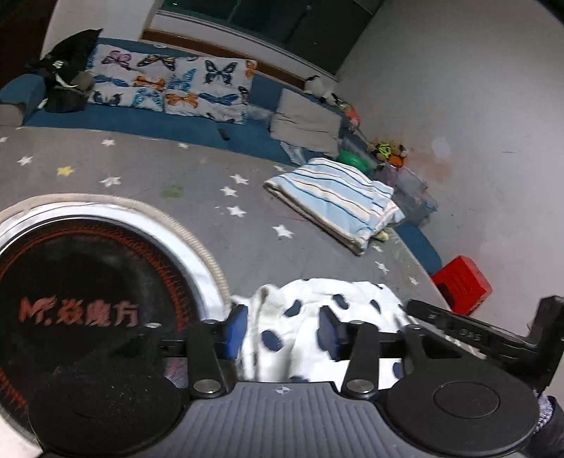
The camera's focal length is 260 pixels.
The distance between the lens and pixel <503, 313> is 115.9 centimetres.
Relative to the camera, pixel <486, 165> sits at a depth of 130.0 centimetres.
From the camera's viewpoint, the closer of pixel <184, 67> and pixel <251, 286> is pixel <251, 286>.
The extra depth of pixel <436, 264> over pixel <103, 208> is 120.0 centimetres.
The distance from pixel <486, 165> to pixel <184, 67> is 208.2 centimetres.
